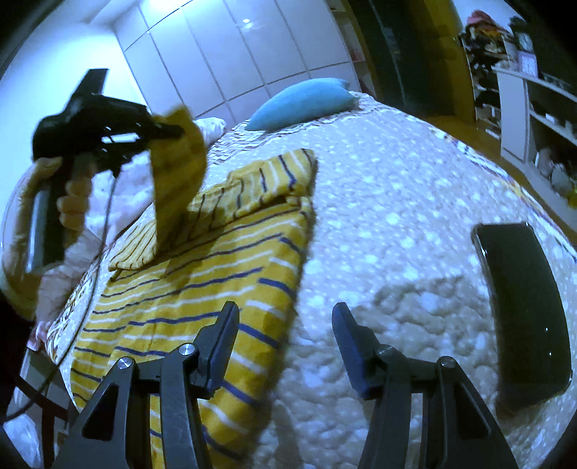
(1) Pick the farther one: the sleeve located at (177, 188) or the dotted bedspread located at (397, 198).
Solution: The sleeve.
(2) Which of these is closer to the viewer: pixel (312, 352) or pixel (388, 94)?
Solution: Pixel (312, 352).
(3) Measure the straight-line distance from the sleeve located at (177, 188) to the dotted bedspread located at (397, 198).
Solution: 27 centimeters.
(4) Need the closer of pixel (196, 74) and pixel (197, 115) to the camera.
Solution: Pixel (196, 74).
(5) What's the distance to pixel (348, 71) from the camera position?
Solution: 153 centimeters.
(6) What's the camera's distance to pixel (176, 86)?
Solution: 166 centimeters.
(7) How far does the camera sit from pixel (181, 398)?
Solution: 5 centimeters.
